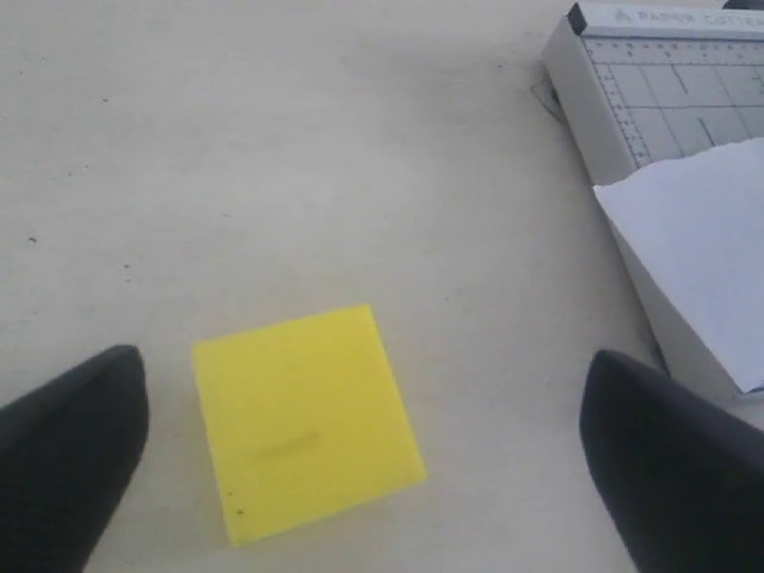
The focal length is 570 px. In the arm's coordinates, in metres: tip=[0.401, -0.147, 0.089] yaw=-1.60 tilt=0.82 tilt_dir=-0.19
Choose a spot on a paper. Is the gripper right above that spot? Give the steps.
Paper: pixel (312, 438)
Spot straight below the gripper: (328, 441)
Offset right in the image: about -0.005 m
Offset up in the image: about 0.000 m
Image right, in the arm's axes = (cos(yaw), sin(yaw)) = (cos(-1.60), sin(-1.60)) = (-0.029, -1.000)
Image up, in the arm's axes = (-sin(yaw), cos(yaw)) = (1.000, -0.029)
Move = offset right * image right + offset up * image up = -0.005 * (-0.029, -1.000) + 0.000 * (1.000, -0.029) = (0.000, 0.005) m
Target = tip + move = (0.401, -0.147) + (0.000, 0.005) = (0.401, -0.142) m
Length of the move = sqrt(0.000^2 + 0.005^2) = 0.005 m
Lined up (within 0.02 m)? 0.005 < 0.02, so yes
